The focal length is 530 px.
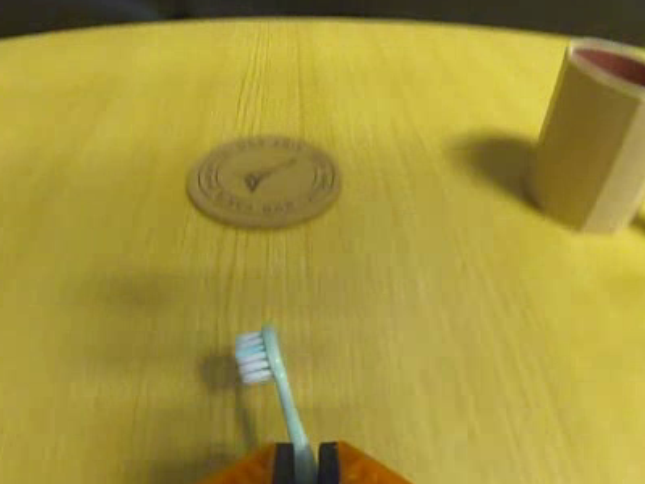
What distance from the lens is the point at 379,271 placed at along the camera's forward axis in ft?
0.88

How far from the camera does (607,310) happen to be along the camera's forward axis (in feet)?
0.82

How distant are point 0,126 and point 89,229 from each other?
0.574 ft

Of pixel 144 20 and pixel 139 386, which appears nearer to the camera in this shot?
pixel 139 386

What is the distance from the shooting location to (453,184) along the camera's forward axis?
1.069ft

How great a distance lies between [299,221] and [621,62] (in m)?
0.22

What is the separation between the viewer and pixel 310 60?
0.45 meters

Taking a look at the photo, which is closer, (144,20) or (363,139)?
(363,139)

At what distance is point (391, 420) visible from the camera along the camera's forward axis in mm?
203

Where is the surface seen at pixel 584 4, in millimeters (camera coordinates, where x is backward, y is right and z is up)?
(-466, 296, 299)

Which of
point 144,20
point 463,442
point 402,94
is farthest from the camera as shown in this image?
point 144,20

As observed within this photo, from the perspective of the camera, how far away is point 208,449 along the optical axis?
7.40 inches

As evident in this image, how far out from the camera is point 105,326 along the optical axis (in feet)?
0.75

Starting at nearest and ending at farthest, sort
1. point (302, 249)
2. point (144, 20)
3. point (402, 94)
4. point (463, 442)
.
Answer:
point (463, 442) → point (302, 249) → point (402, 94) → point (144, 20)

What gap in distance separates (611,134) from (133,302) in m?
0.26

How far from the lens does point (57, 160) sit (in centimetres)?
32.0

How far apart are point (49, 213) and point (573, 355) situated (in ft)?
1.00

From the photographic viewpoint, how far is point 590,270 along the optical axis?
272 millimetres

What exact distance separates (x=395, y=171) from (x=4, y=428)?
0.28 m

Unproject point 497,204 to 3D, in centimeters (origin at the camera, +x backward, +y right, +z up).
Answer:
(-31.4, 11.1, 2.7)

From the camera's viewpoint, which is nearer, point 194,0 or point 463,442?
point 463,442

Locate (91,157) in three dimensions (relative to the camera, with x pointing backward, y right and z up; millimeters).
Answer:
(-324, -159, 65)

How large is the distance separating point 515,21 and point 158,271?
49.1cm
